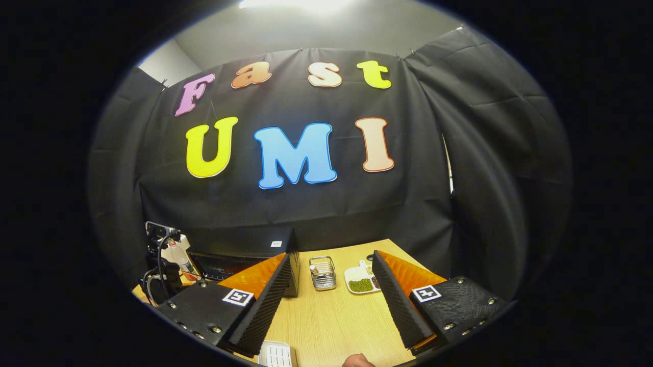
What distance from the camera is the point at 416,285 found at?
0.243 ft

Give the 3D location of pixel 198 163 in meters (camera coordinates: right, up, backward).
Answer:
(-0.625, 0.131, -0.600)

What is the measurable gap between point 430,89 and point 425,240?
957 millimetres

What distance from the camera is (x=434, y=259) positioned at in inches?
26.80

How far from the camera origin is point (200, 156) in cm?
59.9

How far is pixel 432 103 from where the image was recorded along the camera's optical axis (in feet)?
2.19

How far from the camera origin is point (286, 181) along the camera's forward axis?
67.4 centimetres

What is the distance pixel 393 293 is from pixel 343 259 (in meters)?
0.57

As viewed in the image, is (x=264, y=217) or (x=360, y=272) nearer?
(x=360, y=272)

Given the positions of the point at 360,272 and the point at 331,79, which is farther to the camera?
the point at 331,79

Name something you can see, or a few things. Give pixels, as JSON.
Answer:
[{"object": "table", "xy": [326, 326]}]

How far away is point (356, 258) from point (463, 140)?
787mm

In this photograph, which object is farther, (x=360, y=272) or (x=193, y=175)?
(x=193, y=175)

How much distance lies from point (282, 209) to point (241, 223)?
0.22 m

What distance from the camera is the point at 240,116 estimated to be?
622mm

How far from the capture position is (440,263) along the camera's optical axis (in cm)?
67.4

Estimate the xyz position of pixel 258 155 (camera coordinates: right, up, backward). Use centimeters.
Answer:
(-29.9, 15.4, -64.9)

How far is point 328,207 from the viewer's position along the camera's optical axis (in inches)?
27.32
